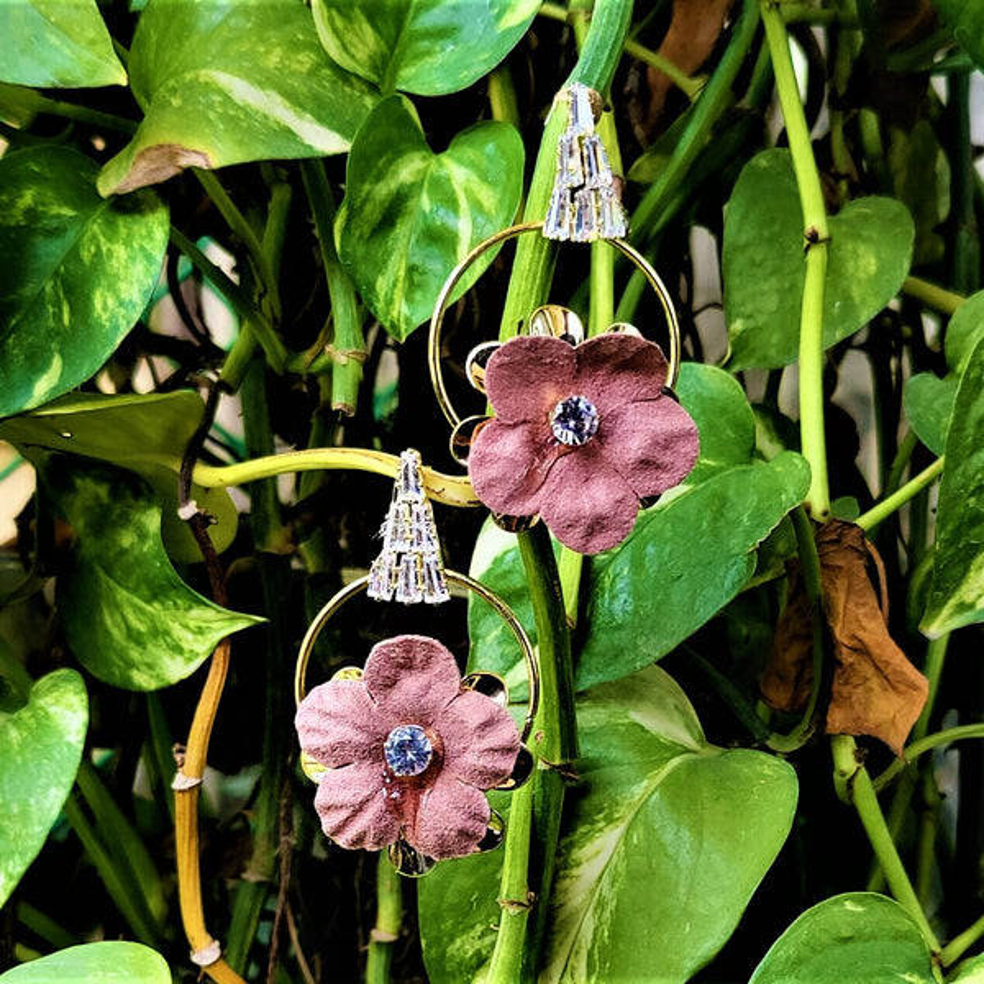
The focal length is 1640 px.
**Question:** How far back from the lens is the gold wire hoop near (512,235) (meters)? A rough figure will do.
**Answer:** The depth is 0.21 m.

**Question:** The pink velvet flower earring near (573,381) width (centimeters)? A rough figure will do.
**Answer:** I'd say 3 cm.

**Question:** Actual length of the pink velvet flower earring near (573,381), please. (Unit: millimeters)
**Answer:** Maybe 57 mm.

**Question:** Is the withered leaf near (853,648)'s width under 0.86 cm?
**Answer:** no

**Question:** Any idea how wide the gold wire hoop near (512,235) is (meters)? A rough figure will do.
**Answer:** Roughly 0.03 m.

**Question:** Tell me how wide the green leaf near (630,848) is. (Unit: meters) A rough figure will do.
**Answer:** My estimate is 0.04 m.

